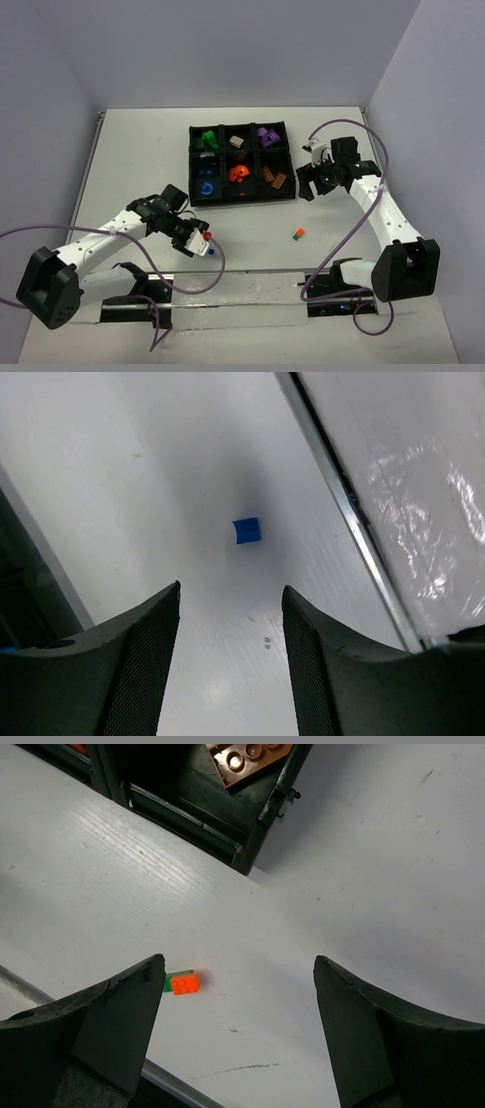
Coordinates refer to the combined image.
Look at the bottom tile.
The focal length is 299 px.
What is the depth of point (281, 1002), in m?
0.287
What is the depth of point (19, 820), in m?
0.276
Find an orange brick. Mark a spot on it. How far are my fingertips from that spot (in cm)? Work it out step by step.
Where the fingertips would meet: pixel (237, 961), depth ≈ 14.9 cm
Orange brick: pixel (185, 983), depth ≈ 27.5 cm
Forward = object depth − fingertip depth = 27.5 − 14.9 = 12.6 cm
Right of the fingertips ≈ -5.3 cm
Down from the fingertips ≈ 3.6 cm
Distance = √(forward² + right² + down²) = √(12.6² + (-5.3)² + 3.6²) = 14.1 cm
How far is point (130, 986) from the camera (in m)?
0.108
